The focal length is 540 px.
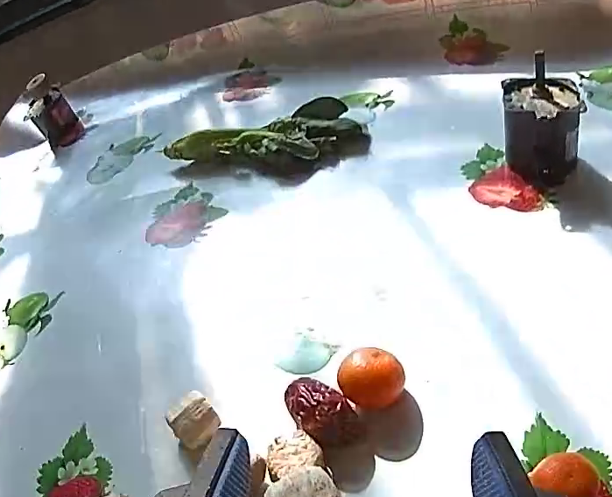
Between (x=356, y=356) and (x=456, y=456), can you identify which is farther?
(x=356, y=356)

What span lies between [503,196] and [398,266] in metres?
0.099

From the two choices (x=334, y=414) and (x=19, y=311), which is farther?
(x=19, y=311)

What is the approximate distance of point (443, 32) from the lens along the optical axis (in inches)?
22.77

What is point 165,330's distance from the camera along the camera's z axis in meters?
0.348

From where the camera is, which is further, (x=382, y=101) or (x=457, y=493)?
(x=382, y=101)

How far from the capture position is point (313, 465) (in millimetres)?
235

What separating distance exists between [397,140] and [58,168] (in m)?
0.426

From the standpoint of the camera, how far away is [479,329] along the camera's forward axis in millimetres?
285

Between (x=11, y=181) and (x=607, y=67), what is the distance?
72.9 centimetres

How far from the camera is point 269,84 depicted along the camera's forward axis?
2.034 feet

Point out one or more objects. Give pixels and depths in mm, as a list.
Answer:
- red date (322, 411): 245 mm
- small jar (57, 115): 680 mm
- table (453, 293): 309 mm
- black pot (541, 131): 346 mm

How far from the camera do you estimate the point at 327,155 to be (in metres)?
0.461

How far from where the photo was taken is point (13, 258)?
1.600 feet

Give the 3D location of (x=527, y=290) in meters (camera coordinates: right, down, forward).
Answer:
(0.129, 0.023, 0.295)

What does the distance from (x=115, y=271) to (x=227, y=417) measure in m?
0.188

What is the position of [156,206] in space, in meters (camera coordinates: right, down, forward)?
(-0.136, -0.040, 0.475)

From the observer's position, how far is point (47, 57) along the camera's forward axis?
1.331 meters
